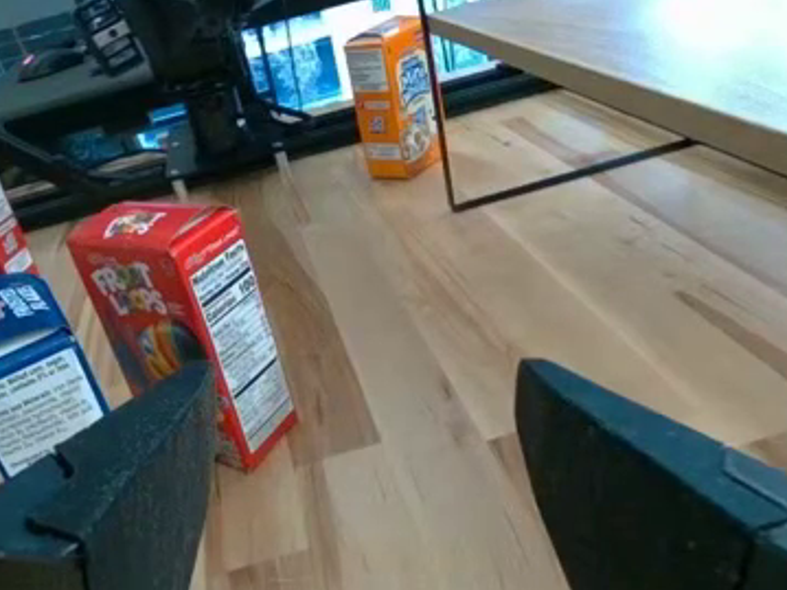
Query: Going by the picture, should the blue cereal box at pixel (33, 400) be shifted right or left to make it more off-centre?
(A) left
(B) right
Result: A
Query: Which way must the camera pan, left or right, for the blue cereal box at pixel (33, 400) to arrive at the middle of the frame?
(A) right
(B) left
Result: B
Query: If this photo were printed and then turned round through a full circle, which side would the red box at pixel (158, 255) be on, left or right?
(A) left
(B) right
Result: A
